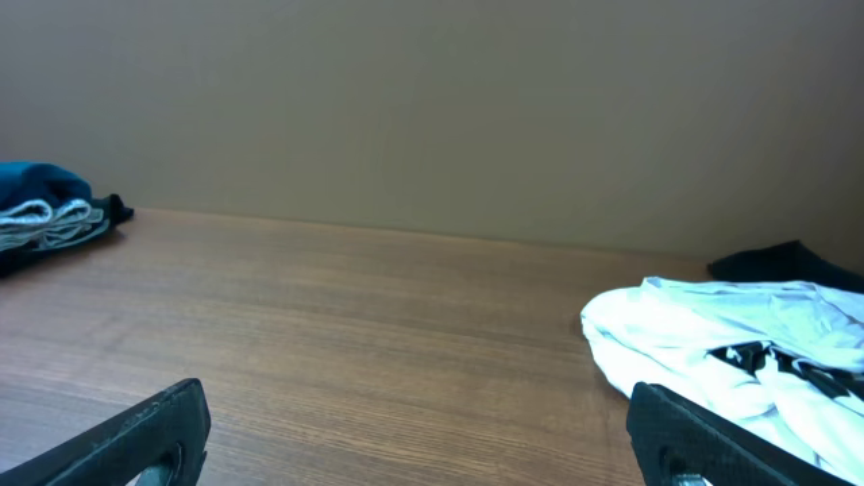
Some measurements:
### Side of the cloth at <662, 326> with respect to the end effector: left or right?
right

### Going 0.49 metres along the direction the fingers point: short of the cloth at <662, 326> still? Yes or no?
no

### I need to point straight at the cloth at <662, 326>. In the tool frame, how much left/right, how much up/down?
right: 0.225 metres, down: 0.179 metres

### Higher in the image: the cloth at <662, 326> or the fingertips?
the cloth at <662, 326>

